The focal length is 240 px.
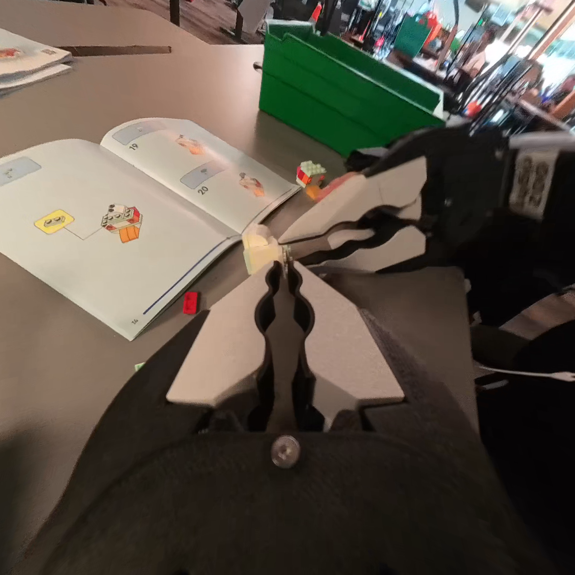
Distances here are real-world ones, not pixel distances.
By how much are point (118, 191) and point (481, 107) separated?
5647 mm

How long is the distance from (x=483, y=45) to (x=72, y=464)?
5.836 meters

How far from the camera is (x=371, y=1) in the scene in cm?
415.3

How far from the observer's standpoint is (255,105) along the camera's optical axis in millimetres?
412

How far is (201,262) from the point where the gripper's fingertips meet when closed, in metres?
0.071

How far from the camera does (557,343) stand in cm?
24.0

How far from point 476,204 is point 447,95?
13.221 feet

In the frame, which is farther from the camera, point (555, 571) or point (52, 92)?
point (52, 92)

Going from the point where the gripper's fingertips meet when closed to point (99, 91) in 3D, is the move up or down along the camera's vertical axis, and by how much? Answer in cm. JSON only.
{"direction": "up", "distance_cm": 21.7}

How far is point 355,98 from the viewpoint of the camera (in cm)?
34.1

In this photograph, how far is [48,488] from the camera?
0.104m

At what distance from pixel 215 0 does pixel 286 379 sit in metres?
6.915

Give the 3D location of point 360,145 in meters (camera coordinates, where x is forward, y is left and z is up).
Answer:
(0.386, -0.117, 0.228)

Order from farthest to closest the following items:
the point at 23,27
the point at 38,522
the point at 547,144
1. the point at 23,27
2. the point at 547,144
3. the point at 38,522

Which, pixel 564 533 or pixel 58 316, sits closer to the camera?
pixel 58 316

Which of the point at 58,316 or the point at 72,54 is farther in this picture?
the point at 72,54

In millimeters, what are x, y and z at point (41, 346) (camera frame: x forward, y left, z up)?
(131, 134, -32)

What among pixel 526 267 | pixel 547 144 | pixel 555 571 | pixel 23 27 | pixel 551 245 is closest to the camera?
pixel 547 144

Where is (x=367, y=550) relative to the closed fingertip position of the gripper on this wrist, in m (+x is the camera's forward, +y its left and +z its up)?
(-0.114, -0.013, -0.057)

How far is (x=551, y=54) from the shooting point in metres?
3.876

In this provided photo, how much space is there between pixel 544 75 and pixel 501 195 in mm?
6324

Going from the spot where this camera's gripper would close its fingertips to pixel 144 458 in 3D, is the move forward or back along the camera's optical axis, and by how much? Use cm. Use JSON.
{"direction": "back", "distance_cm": 10.0}

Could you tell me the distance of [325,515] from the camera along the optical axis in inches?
1.65

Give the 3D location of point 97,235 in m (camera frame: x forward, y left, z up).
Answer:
(0.171, 0.135, 0.037)

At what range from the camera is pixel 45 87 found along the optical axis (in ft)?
0.848

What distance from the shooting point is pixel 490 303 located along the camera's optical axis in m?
0.550

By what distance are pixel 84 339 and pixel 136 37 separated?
55.3 cm
